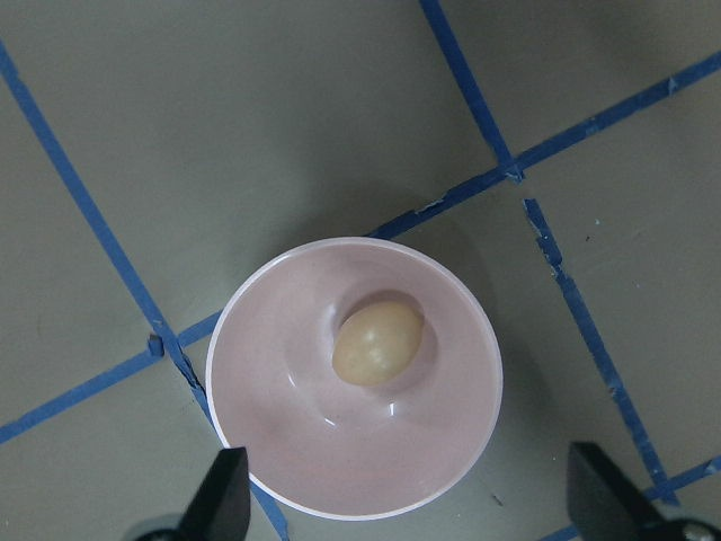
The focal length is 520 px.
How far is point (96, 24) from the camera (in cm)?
29.4
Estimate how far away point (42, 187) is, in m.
0.31
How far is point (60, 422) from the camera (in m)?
0.33
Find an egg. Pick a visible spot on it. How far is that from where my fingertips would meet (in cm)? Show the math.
Where the fingertips would meet: at (403, 459), depth: about 16.0 cm
Egg: at (379, 338), depth: about 28.9 cm
Ahead = object depth - fingertip depth = 28.9 - 16.0 = 12.9 cm
Right of the fingertips: about -0.4 cm
Down from the fingertips: about -2.0 cm
Straight-line distance = sqrt(ahead^2 + right^2 + down^2) = sqrt(12.9^2 + (-0.4)^2 + (-2.0)^2) = 13.1 cm
